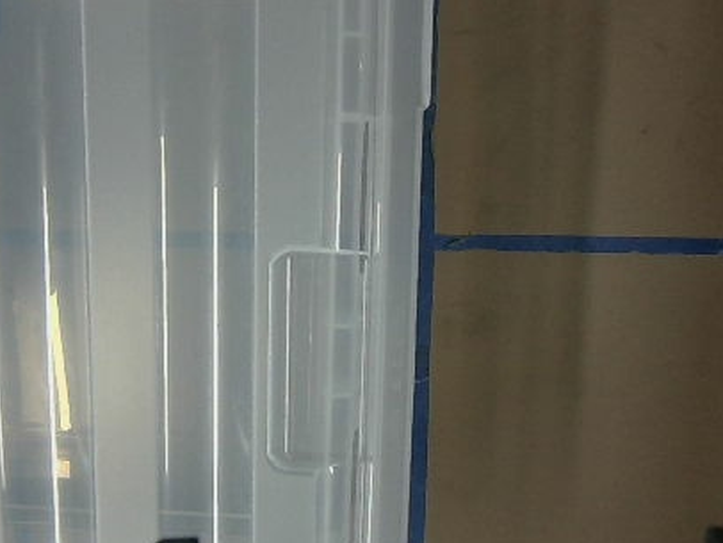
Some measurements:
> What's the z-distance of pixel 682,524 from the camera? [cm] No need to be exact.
Approximately 51cm.
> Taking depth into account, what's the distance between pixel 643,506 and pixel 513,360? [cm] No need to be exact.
Approximately 13cm.
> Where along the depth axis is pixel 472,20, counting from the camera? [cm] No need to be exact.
Approximately 46cm.
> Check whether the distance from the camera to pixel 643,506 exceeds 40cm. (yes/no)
Yes.
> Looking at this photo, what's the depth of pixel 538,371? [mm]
Approximately 495mm.
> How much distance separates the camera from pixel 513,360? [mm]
Approximately 494mm.
